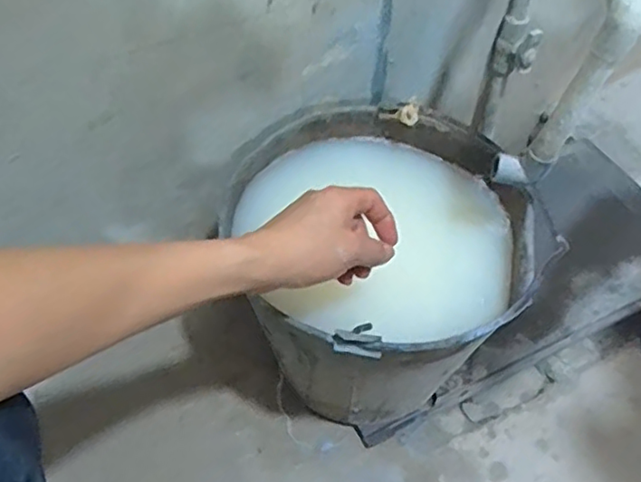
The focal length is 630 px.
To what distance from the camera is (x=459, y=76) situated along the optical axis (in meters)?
0.936

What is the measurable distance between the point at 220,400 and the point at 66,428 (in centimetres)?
18.0

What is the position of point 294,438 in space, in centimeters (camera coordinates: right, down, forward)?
(-3.1, 23.7, 75.2)

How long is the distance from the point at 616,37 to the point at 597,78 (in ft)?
0.113

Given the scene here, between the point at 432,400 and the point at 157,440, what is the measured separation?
0.334m

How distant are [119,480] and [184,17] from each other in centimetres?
49.9

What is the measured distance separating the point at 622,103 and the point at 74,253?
113.8 cm

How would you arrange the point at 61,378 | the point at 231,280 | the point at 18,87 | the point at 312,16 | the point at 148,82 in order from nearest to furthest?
1. the point at 231,280
2. the point at 18,87
3. the point at 148,82
4. the point at 312,16
5. the point at 61,378

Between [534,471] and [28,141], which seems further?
[534,471]

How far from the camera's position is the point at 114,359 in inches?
31.45

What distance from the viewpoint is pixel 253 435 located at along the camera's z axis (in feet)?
2.462

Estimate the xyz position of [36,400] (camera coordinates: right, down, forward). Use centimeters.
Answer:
(-34.2, 19.2, 75.4)

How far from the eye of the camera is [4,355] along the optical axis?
315mm

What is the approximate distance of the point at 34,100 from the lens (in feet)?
1.841

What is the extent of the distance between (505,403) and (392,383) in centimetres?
24.1

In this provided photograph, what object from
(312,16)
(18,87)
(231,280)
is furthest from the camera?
(312,16)

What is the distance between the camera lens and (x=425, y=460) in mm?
749

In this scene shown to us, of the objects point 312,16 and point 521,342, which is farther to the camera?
point 521,342

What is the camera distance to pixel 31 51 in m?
0.528

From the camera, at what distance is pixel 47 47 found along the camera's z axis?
53.5 centimetres

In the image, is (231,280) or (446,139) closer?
(231,280)

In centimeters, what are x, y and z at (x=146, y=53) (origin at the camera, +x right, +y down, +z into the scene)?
(-16.6, -17.9, 59.9)

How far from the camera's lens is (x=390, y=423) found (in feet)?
2.475
